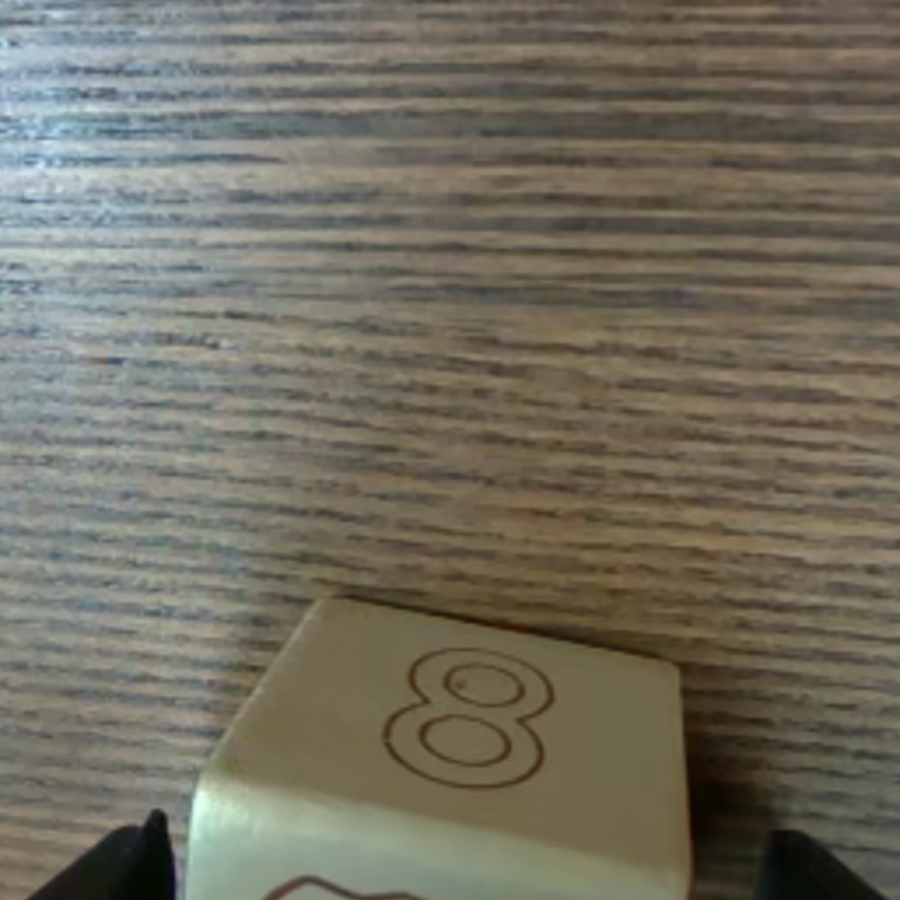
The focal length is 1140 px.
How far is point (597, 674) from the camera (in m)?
0.090
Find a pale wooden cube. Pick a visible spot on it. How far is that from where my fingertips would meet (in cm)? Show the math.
Where the fingertips would meet: pixel (459, 884), depth: about 9.5 cm
Pale wooden cube: pixel (439, 859), depth: about 7.0 cm
Forward = object depth - fingertip depth = 7.0 - 9.5 = -2.5 cm
Right of the fingertips: about -0.1 cm
Down from the fingertips: about -1.1 cm
Distance = sqrt(forward^2 + right^2 + down^2) = sqrt((-2.5)^2 + (-0.1)^2 + (-1.1)^2) = 2.7 cm
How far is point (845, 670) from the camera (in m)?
0.091
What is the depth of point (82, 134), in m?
0.088
